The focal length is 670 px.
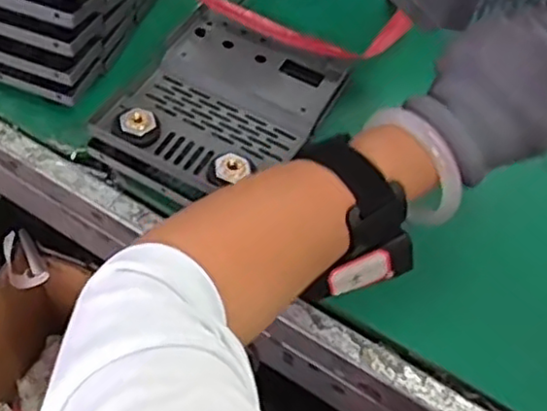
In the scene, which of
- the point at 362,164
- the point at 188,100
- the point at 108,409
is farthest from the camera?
the point at 188,100

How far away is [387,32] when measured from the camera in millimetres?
585

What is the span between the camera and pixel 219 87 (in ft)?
1.916

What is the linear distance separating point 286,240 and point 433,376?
21.0cm

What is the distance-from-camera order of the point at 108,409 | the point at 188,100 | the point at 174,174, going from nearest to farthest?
the point at 108,409, the point at 174,174, the point at 188,100

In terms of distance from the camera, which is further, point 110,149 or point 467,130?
point 110,149

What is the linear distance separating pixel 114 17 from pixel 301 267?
33.0cm

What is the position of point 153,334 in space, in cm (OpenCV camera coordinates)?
(-4.8, 5.1, 26.5)

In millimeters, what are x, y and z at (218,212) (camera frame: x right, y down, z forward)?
(-31, 4, 370)

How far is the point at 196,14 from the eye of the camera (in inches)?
24.38

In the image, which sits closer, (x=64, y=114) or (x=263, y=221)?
(x=263, y=221)

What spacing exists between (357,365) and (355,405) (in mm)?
73

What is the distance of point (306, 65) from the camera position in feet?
2.013

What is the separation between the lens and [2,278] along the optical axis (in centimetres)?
79.3

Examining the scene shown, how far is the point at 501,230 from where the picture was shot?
1.979 ft

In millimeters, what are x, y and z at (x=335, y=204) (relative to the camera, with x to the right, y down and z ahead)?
(31, -1, 345)

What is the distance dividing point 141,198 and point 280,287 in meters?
0.228

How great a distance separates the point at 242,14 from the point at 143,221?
8.47 inches

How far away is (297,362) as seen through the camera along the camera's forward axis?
1.836 ft

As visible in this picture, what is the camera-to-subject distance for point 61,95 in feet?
1.808

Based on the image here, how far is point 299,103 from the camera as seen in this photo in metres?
0.586

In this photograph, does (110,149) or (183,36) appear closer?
(110,149)

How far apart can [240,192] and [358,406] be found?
10.52 inches
